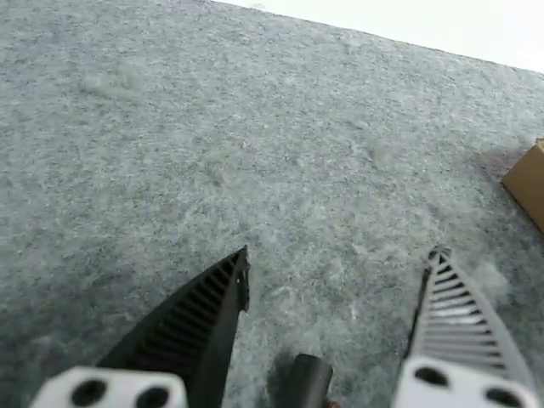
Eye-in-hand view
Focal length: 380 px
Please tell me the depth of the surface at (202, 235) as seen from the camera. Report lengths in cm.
20.9
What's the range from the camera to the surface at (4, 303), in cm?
16.5
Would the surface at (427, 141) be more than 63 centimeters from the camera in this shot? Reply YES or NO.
NO
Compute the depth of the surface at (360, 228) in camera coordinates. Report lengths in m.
0.237
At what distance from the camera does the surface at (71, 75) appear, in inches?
10.5
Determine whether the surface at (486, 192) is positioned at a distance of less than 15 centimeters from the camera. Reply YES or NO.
NO
